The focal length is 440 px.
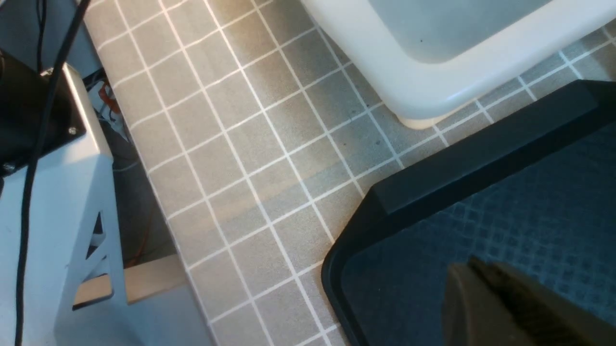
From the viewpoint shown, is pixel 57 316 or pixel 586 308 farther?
pixel 57 316

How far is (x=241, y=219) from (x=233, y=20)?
0.617 feet

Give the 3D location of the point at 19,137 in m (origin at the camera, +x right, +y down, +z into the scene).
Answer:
(-0.259, -0.036, 0.394)

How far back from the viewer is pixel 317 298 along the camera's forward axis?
13.42 inches

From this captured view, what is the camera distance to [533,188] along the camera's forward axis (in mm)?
328

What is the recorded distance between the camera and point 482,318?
0.297 ft

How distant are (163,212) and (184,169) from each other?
41 mm

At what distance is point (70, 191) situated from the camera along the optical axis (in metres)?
0.429

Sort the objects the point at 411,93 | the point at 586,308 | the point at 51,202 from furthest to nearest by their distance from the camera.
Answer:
the point at 51,202, the point at 586,308, the point at 411,93

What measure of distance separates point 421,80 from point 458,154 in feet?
0.380

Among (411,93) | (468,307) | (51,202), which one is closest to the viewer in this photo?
(468,307)

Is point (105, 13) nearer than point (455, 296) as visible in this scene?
No

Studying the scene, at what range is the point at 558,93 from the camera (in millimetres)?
316

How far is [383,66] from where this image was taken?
0.225 meters

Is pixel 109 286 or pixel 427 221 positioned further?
pixel 109 286

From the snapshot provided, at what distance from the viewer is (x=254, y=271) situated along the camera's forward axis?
354mm

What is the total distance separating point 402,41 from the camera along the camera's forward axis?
374 millimetres

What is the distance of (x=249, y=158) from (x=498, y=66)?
219mm

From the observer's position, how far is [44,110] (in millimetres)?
401

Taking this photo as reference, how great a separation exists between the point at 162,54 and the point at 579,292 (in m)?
0.398

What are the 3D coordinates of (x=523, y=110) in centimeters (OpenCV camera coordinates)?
(15.6, -4.8, 31.7)

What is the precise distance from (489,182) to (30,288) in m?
0.465

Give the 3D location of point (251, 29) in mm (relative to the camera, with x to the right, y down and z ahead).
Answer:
(-52, -138, 405)
